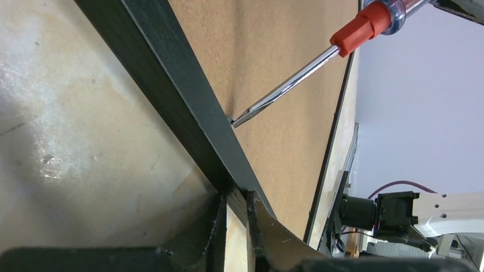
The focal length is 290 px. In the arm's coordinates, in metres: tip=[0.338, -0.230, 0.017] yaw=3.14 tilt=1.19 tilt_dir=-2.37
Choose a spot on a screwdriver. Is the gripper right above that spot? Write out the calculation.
Screwdriver: pixel (381, 16)
Going straight down, the gripper lands at: (220, 195)
Offset right in the image ≈ 0.018 m
Offset up in the image ≈ 0.084 m
Image right, in the arm's axes = (cos(yaw), sin(yaw)) = (cos(3.14), sin(3.14)) = (-1.000, 0.002)
Image up, in the arm's axes = (-sin(yaw), cos(yaw)) = (-0.002, -1.000)
Move = offset right × image right + offset up × image up = 0.018 × (-1.000, 0.002) + 0.084 × (-0.002, -1.000) = (-0.018, -0.084) m
Goal = tip + move = (0.338, -0.230) + (-0.018, -0.084) = (0.320, -0.314) m
Length of the move = √((-0.018)² + (-0.084)²) = 0.086 m
Lined up (within 0.02 m)? 0.086 ≥ 0.02, so no
